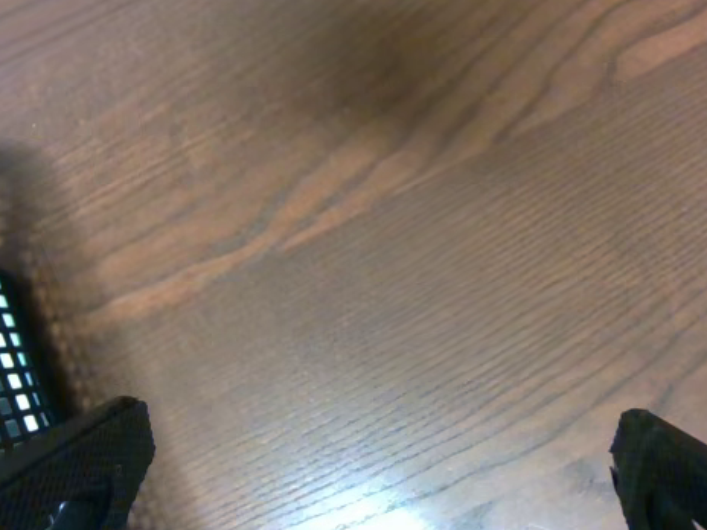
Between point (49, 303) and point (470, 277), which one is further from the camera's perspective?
point (49, 303)

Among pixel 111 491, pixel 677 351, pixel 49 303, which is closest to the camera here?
pixel 111 491

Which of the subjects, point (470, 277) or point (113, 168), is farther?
point (113, 168)

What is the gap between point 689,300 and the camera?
10.58 inches

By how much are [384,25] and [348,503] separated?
0.941ft

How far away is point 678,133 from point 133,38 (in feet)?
1.117

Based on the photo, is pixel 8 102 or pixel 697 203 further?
pixel 8 102

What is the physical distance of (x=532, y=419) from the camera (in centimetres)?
27.6

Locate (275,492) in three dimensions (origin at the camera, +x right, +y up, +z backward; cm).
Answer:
(-4.6, -13.4, -29.3)

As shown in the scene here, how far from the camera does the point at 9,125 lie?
32.9cm

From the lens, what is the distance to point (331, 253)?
11.69 inches

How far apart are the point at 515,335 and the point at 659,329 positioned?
8.0cm

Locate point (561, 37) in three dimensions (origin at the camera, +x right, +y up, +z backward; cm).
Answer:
(12.4, 13.6, -28.7)

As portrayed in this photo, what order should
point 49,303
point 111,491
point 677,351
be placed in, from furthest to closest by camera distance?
point 49,303 > point 677,351 > point 111,491

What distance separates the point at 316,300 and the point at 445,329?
7.8cm

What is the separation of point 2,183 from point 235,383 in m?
0.201

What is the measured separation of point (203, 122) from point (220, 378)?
15.8cm

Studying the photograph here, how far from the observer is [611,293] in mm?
275

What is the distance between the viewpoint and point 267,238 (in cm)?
30.2

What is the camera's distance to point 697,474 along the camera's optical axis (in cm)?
7.0

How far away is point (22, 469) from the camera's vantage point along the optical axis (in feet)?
0.230

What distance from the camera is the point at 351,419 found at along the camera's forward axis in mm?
289

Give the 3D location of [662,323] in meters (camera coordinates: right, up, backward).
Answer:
(0.175, -0.033, -0.270)
